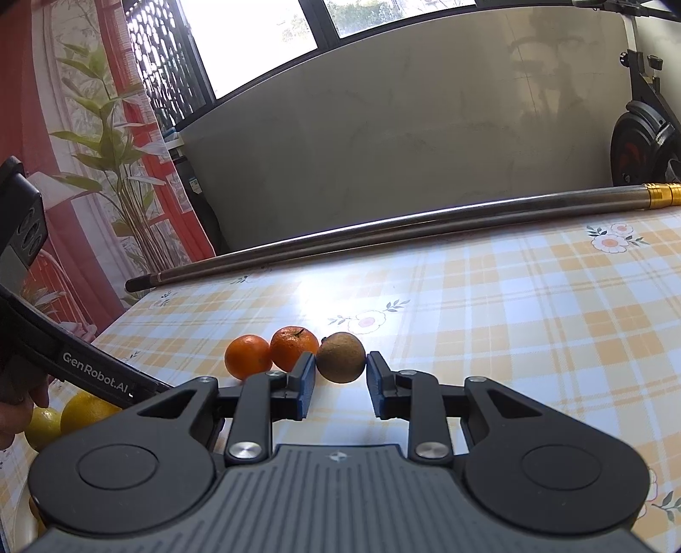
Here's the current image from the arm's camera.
how far away is the brown fruit near [341, 356] from the camera in this shot
Answer in inches. Approximately 5.6 inches.
how far away is the point at [222, 202] from the camera in this shot
Answer in inches. Approximately 65.2 inches.
how far away is the point at [528, 120] from the camera in this shot
Answer in inches. Approximately 38.2 inches.
how far away is the point at [433, 106] from the camera in this shot
Answer in inches. Approximately 42.7 inches.
how far away is the point at [278, 159] from the camera in this shot
Answer in inches. Approximately 56.2 inches.
